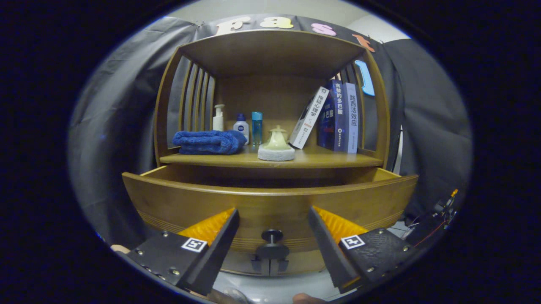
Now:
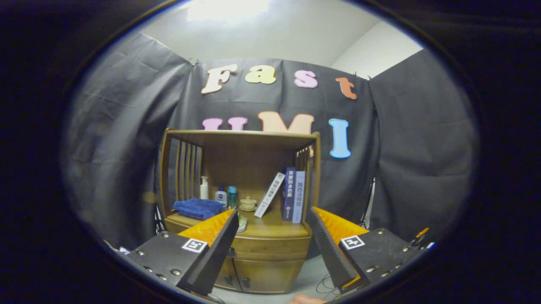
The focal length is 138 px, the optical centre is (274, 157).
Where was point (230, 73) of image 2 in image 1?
[243, 23]
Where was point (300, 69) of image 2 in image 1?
[316, 23]
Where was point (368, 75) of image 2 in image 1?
[381, 40]
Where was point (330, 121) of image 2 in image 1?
[356, 63]
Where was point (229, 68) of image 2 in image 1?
[241, 19]
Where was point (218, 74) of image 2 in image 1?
[229, 24]
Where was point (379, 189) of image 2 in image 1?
[407, 140]
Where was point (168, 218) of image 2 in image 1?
[165, 159]
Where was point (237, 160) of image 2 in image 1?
[260, 88]
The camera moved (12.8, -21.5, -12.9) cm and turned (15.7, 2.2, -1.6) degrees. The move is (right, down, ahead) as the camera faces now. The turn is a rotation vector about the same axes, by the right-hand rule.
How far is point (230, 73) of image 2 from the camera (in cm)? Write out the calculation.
Same point in image 1: (243, 23)
Lens distortion: too large to triangulate
Depth ≈ 90.3 cm
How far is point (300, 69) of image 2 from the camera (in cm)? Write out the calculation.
Same point in image 1: (316, 23)
Lens distortion: too large to triangulate
Depth ≈ 93.7 cm
